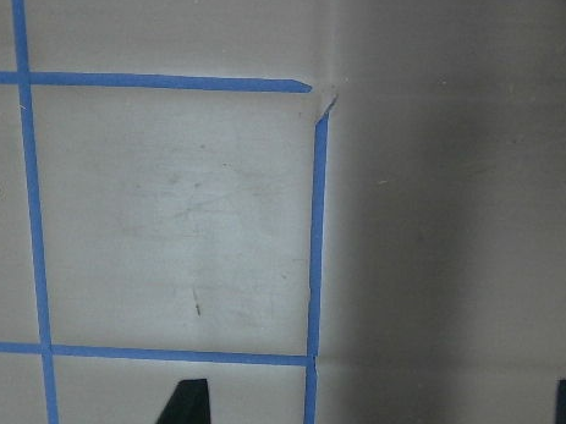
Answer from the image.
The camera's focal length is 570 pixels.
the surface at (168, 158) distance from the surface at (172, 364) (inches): 7.3
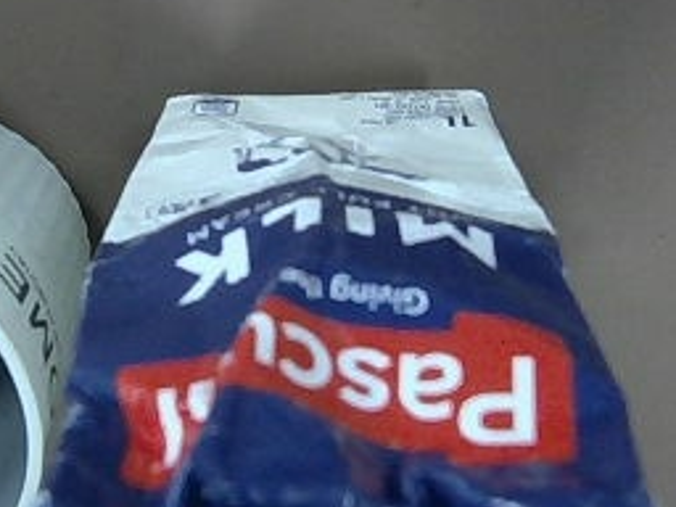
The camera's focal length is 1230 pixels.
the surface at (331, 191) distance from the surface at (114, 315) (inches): 1.7
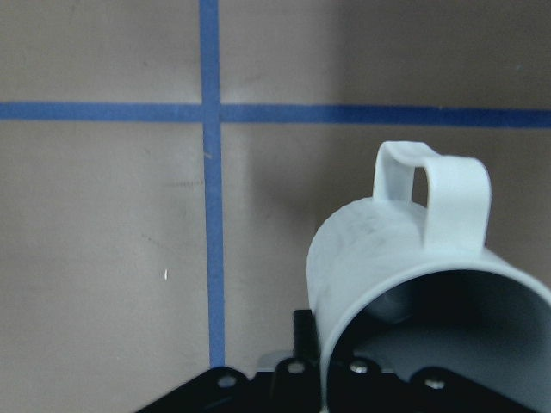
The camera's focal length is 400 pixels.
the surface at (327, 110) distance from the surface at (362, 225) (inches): 2.8
